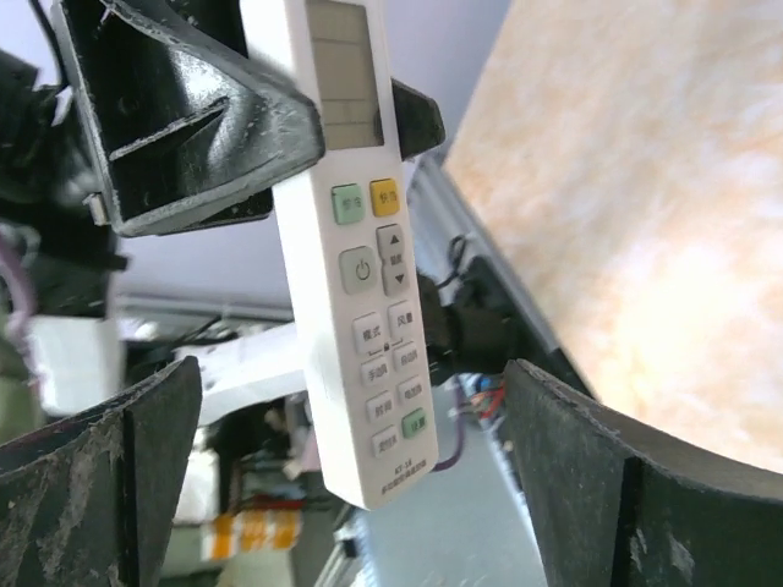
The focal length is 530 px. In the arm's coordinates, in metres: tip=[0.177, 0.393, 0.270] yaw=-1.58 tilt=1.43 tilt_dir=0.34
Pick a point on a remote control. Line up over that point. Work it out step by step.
Remote control: at (317, 39)
Going straight down, the gripper lands at: (351, 369)
Offset right in the image ≈ 0.036 m, after correcting for the viewing angle (in raw pixels, the point is left of the landing spot)
Offset up in the image ≈ 0.073 m
Image right, in the arm's axes = (cos(yaw), sin(yaw)) = (cos(-1.58), sin(-1.58)) = (-0.009, -1.000)
Image up, in the arm's axes = (-sin(yaw), cos(yaw)) = (1.000, -0.009)
Move = offset right · image right + offset up · image up = 0.036 · (-0.009, -1.000) + 0.073 · (1.000, -0.009) = (0.073, -0.037) m
New position = tip + move = (0.177, 0.393) + (0.073, -0.037) = (0.250, 0.356) m
Distance to move = √(0.073² + (-0.037)²) = 0.082 m
Lined up to begin with (within 0.02 m)? 0.082 ≥ 0.02, so no
